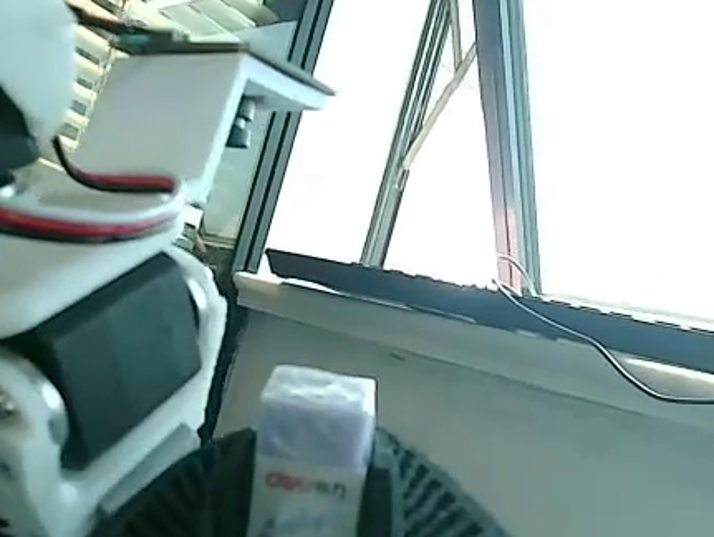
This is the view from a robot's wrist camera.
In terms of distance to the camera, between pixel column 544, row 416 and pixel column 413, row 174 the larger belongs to pixel column 413, row 174.
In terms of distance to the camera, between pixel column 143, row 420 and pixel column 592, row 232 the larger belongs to pixel column 592, row 232.
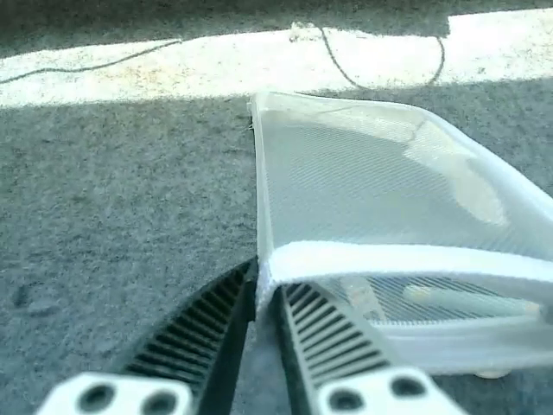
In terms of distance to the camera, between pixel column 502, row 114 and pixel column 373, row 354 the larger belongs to pixel column 502, row 114.
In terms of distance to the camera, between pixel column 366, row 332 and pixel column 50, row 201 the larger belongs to pixel column 50, row 201.
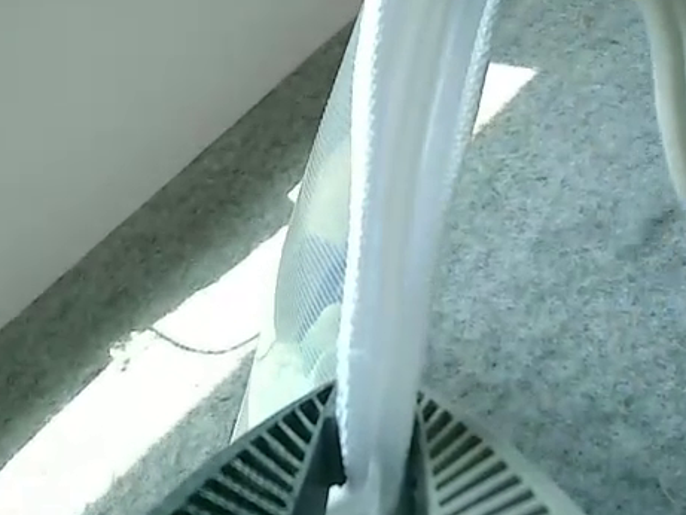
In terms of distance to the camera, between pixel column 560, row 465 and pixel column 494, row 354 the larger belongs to pixel column 494, row 354.
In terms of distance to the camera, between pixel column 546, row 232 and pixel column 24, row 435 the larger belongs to pixel column 24, row 435.
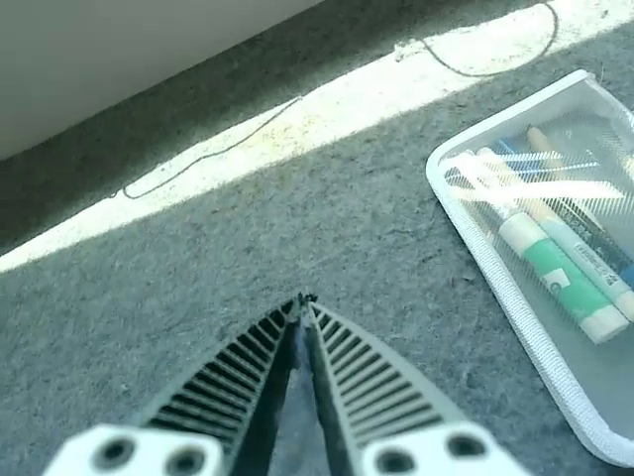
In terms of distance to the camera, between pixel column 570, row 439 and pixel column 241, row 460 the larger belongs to pixel column 570, row 439.
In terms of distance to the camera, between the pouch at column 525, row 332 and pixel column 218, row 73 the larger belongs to pixel column 218, row 73.
